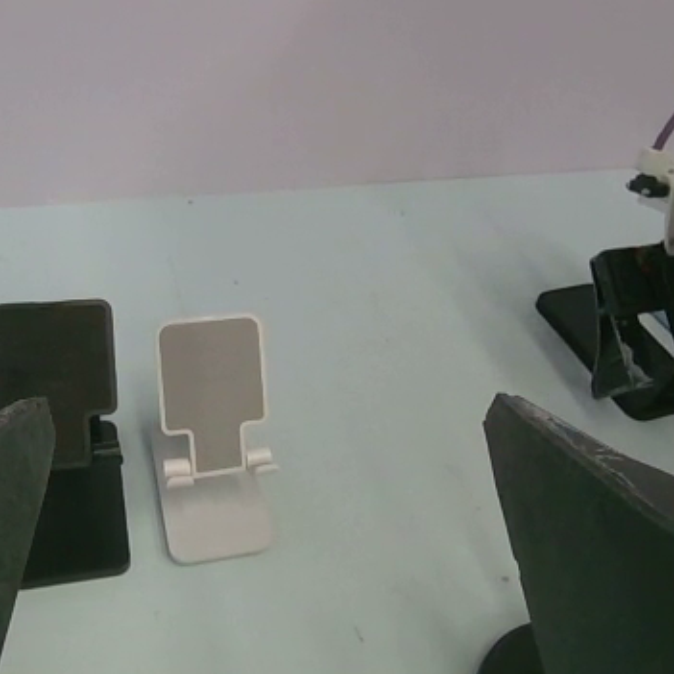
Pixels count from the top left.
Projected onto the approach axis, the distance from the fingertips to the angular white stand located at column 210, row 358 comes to 17.7cm.
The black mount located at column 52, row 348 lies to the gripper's left.
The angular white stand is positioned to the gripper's left.
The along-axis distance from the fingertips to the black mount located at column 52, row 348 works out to 17.1cm.
